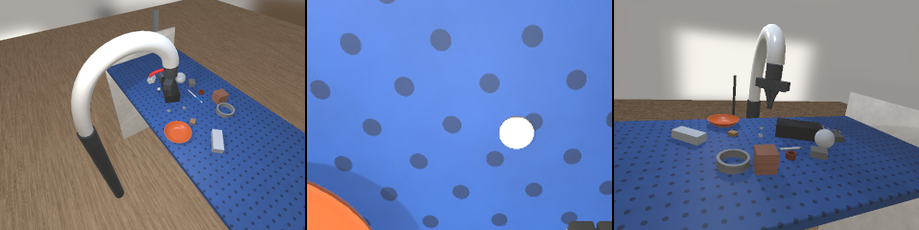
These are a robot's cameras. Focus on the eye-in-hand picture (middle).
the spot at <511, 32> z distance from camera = 0.183 m
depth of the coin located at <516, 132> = 0.200 m
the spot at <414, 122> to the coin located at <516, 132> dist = 0.059 m
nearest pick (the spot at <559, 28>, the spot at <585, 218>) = the spot at <559, 28>
